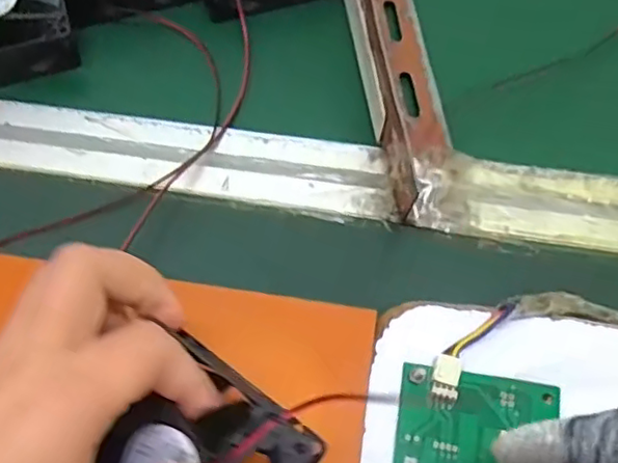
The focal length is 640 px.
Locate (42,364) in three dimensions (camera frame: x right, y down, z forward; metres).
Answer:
(-0.083, 0.042, 0.183)

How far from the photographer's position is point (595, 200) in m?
0.354

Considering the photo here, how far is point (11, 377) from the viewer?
0.180 m

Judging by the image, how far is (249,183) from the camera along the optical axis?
0.345 meters

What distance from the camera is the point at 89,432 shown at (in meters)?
0.180

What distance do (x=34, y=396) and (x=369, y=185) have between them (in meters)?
0.219

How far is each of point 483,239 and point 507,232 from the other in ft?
0.043

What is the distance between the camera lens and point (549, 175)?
1.181 ft

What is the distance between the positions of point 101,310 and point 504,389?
0.575 ft

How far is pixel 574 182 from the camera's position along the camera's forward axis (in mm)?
359

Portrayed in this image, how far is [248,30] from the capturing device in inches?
15.58

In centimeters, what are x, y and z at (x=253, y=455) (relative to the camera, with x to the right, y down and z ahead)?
(-1.9, 7.7, 20.7)

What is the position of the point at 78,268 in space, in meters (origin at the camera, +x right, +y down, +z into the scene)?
(-0.078, 0.013, 0.204)

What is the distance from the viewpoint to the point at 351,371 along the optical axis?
0.280 metres

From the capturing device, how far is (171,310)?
0.774ft

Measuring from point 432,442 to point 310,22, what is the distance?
260 millimetres
